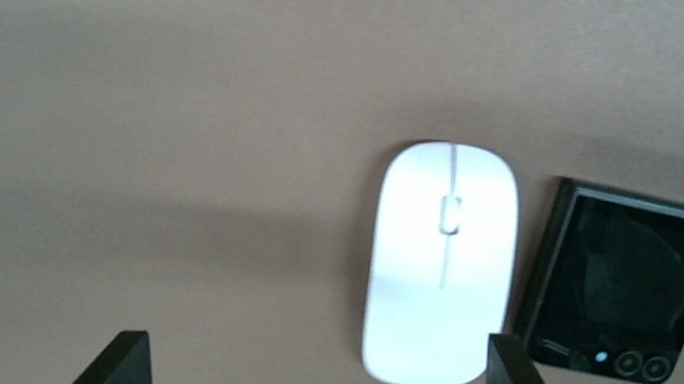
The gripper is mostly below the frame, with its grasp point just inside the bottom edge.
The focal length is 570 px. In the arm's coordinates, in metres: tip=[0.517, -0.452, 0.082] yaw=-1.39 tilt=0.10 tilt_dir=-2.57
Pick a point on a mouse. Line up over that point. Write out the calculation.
Mouse: pixel (446, 208)
Spot straight below the gripper: (323, 254)
Gap right in the picture ≈ 0.050 m
Gap up in the picture ≈ 0.027 m
Picture right, in the arm's axes = (cos(yaw), sin(yaw)) = (cos(-1.39), sin(-1.39)) = (0.180, -0.984)
Picture up, in the arm's axes = (-sin(yaw), cos(yaw)) = (0.984, 0.180)
Move = gap right * picture right + gap up * picture up = 0.050 * (0.180, -0.984) + 0.027 * (0.984, 0.180) = (0.036, -0.044) m
New position = tip + move = (0.517, -0.452) + (0.036, -0.044) = (0.553, -0.496) m
Length of the move = sqrt(0.036^2 + (-0.044)^2) = 0.057 m
Lined up already (within 0.02 m)? 0.057 >= 0.02, so no
